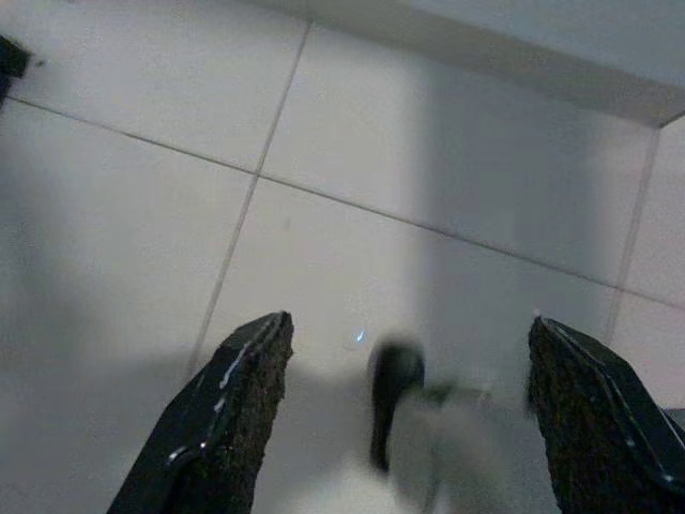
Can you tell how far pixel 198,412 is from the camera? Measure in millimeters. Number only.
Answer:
75
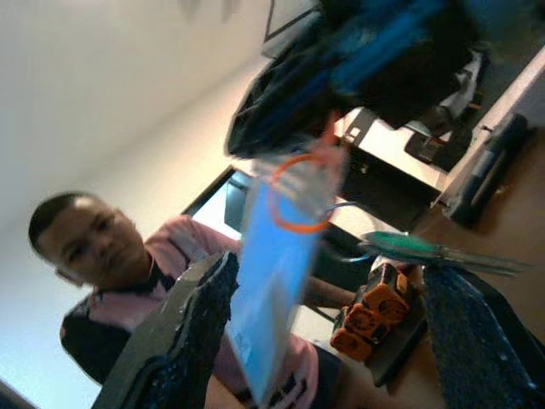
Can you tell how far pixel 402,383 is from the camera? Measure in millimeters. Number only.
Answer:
423
